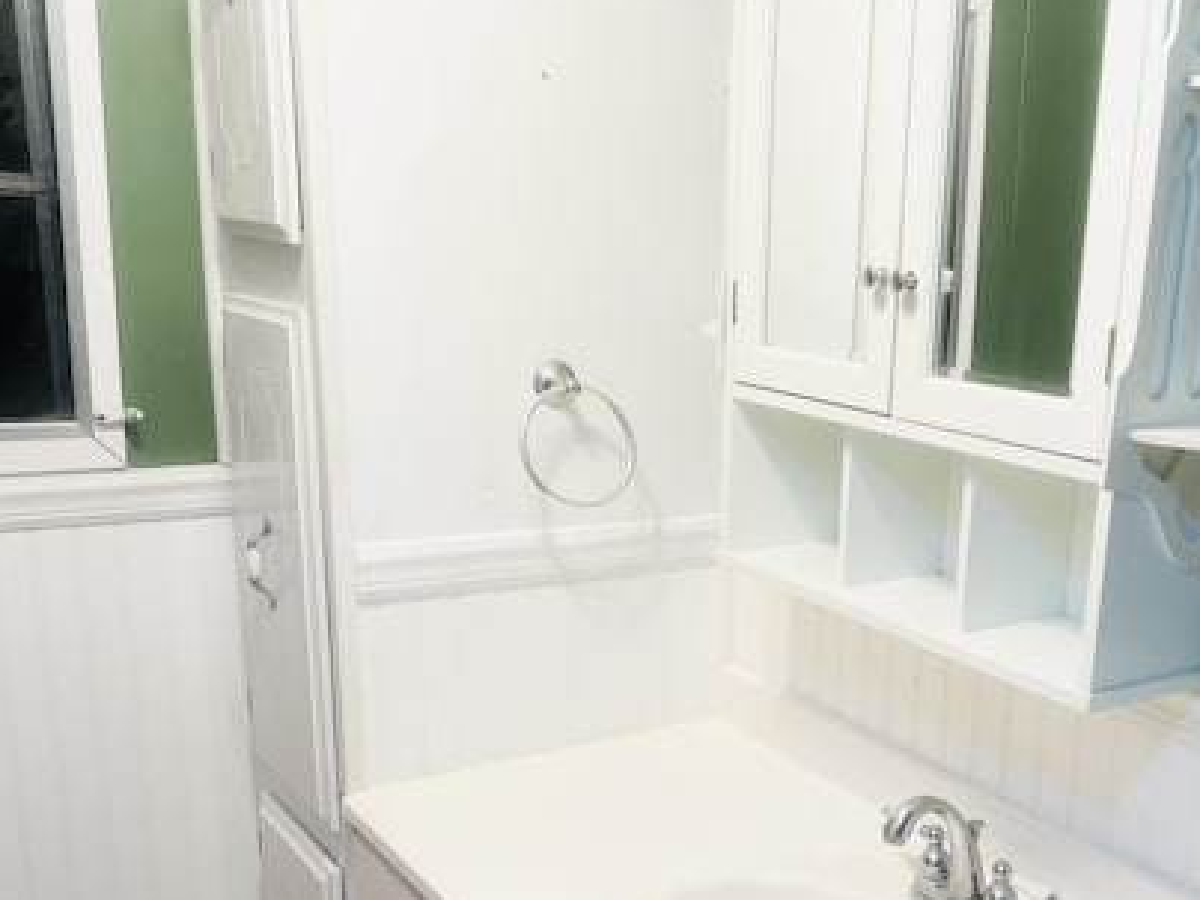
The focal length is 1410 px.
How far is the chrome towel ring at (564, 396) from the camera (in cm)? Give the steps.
Opposite edges: (569, 363), (569, 507)
Physical size: about 17.4 cm
Apparent size = 507 - 363 = 144 px
Depth = focal length * physical size / apparent size = 1410 * 17.4 / 144 = 170.4 cm
